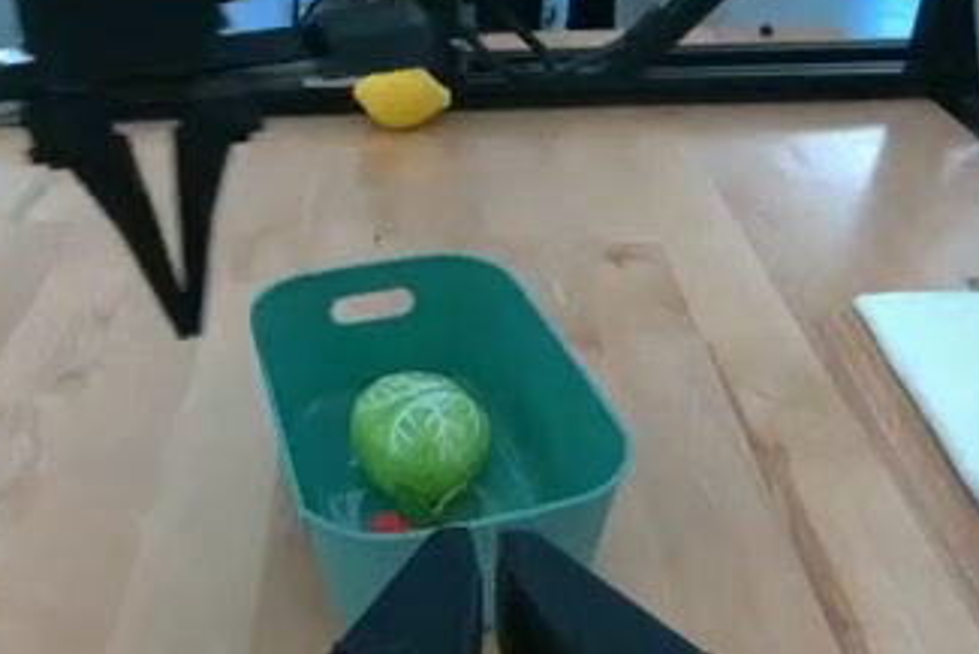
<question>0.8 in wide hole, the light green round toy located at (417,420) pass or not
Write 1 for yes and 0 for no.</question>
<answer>0</answer>
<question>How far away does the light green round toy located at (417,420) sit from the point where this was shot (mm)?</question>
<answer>327 mm</answer>
